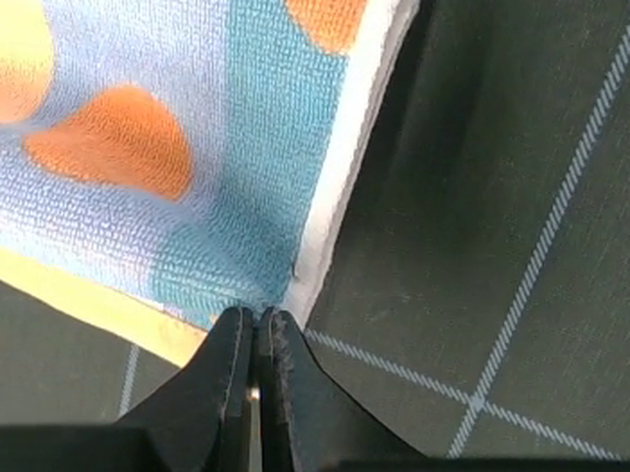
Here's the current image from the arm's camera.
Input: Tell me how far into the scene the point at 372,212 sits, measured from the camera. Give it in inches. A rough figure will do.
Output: 7 in
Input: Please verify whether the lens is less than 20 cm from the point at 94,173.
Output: yes
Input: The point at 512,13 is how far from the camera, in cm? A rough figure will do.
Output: 16 cm
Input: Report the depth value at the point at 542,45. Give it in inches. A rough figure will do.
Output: 6 in
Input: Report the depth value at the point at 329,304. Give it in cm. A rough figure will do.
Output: 20 cm
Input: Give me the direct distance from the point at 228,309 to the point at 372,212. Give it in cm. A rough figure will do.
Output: 6 cm
